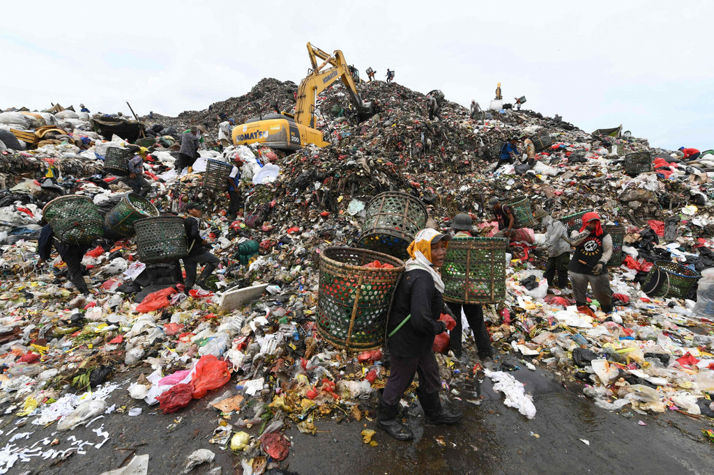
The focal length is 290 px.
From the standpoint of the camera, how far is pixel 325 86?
10.7 m

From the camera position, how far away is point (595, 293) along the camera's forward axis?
4.17m

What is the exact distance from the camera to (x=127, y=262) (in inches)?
207

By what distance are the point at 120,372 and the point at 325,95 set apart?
1963 centimetres

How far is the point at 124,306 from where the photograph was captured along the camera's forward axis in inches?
165

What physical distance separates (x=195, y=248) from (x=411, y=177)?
6259 mm

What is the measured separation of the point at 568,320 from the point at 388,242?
264 centimetres

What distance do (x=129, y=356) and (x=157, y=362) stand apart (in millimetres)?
333

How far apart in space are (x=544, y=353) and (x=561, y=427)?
108 cm

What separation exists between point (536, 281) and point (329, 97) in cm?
1769

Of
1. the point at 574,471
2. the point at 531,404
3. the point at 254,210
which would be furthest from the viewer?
the point at 254,210

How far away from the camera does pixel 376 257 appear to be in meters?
2.83

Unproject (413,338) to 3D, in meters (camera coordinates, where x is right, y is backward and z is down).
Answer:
(0.42, -2.14, 0.74)

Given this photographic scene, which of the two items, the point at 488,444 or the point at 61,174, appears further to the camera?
the point at 61,174

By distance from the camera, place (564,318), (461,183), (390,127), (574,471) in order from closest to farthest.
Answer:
1. (574,471)
2. (564,318)
3. (461,183)
4. (390,127)

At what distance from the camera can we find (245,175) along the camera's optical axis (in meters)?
7.55

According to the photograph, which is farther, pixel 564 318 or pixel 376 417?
pixel 564 318

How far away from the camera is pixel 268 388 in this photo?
2629mm

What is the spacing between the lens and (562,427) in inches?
93.0

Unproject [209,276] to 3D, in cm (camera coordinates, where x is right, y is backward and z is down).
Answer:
(-247, -489, 65)

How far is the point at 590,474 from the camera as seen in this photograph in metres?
1.96

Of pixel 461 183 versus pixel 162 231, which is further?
pixel 461 183

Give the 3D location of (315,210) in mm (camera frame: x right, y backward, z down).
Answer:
(-860, -6062, -557)
